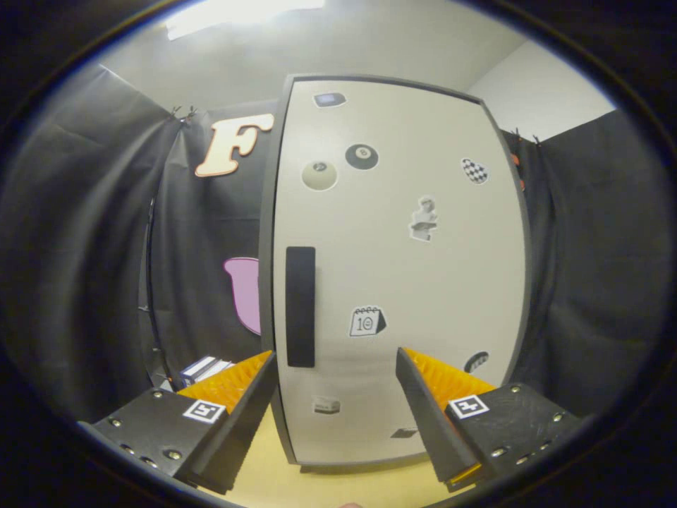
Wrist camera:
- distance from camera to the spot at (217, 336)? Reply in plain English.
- 62.3 centimeters from the camera.
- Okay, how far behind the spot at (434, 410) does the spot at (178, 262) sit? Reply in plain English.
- Close to 55.4 centimeters.
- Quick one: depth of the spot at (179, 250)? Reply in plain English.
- Estimated at 62.4 centimeters.
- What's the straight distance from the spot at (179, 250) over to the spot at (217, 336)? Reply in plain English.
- 34.4 centimeters
